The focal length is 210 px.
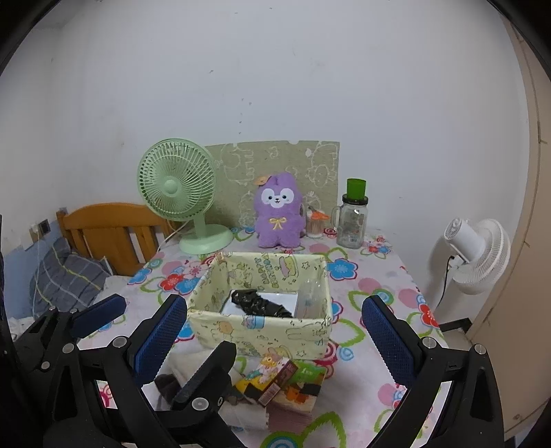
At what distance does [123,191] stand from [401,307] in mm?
1001

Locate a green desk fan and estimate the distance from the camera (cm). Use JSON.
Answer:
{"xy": [179, 183], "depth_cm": 44.5}

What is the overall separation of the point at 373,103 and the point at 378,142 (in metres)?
0.128

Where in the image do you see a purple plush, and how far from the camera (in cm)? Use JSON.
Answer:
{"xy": [279, 212], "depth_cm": 57.1}

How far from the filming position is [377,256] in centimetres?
52.2

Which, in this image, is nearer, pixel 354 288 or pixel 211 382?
pixel 211 382

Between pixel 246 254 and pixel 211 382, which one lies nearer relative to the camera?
pixel 211 382

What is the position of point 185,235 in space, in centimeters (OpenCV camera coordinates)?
(-28.6, -0.3, 64.7)

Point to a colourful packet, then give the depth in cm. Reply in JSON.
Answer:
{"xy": [286, 379], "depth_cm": 22.1}

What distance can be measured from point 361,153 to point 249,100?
0.380 m

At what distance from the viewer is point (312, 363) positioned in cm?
27.0

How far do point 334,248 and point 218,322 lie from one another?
1.348ft

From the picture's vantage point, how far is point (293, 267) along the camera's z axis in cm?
37.4

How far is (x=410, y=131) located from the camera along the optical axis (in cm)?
52.1

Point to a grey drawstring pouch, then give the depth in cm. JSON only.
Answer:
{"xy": [191, 363], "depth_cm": 24.2}

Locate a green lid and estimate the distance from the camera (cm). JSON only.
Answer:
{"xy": [356, 189], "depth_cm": 50.4}

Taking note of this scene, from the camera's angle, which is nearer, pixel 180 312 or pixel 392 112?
pixel 180 312

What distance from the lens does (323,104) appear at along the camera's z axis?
0.530m

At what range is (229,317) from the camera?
245mm

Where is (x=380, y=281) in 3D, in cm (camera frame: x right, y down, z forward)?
(23.9, 10.3, 42.9)

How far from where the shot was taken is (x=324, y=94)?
1.688 feet

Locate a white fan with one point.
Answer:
(479, 252)

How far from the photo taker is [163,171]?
1.422 feet
